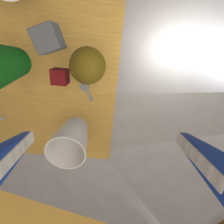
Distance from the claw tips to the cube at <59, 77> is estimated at 19.7 centimeters.
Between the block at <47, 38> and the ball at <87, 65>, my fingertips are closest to the ball.
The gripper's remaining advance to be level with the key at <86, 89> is 20.3 centimeters.
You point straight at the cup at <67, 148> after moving 8.8 centimeters to the left and 13.7 centimeters down.
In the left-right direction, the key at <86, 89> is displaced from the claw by 4.2 centimeters to the left.
